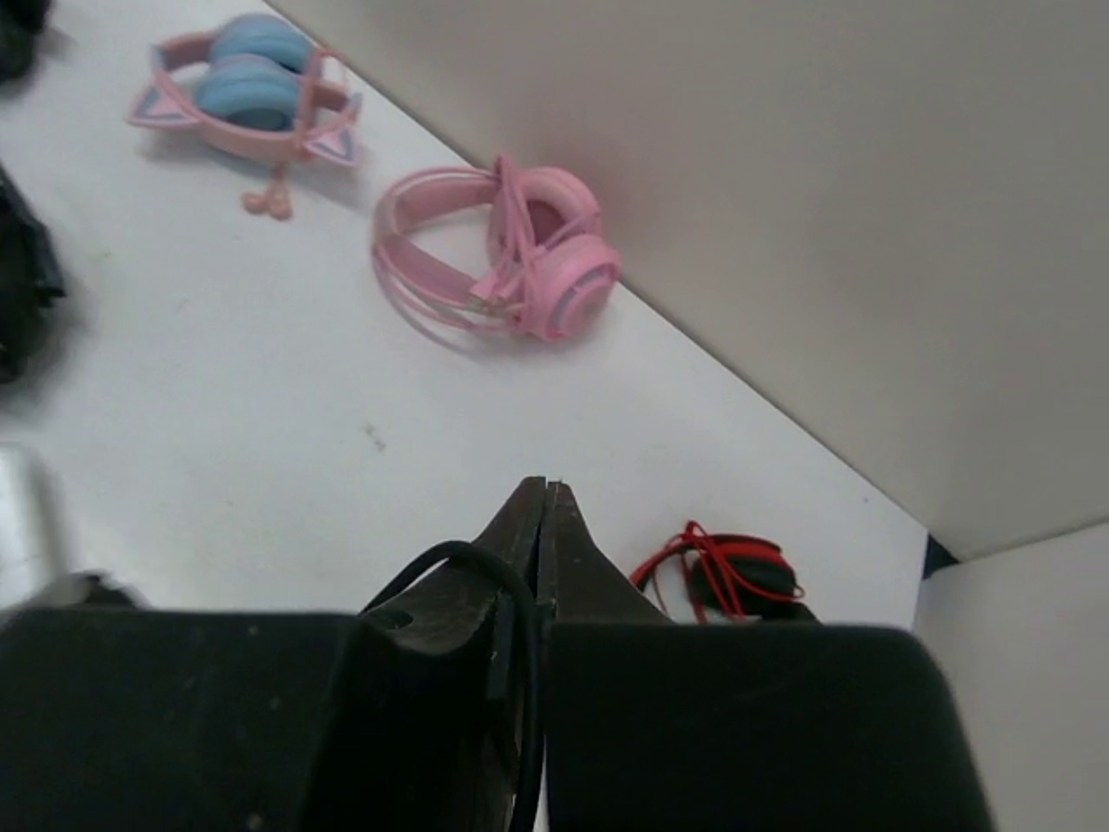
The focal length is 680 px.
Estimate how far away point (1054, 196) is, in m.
0.474
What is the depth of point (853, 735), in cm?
3.0
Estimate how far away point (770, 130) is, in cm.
53.7
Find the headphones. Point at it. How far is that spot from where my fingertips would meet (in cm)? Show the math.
Where the fingertips would meet: pixel (542, 498), depth ≈ 14.9 cm
Headphones: pixel (551, 276), depth ≈ 57.3 cm
Ahead = object depth - fingertip depth = 57.3 - 14.9 = 42.4 cm
Right of the fingertips ≈ -0.9 cm
Down from the fingertips ≈ -13.2 cm
Total distance = √(ahead² + right² + down²) = √(42.4² + (-0.9)² + (-13.2)²) = 44.4 cm
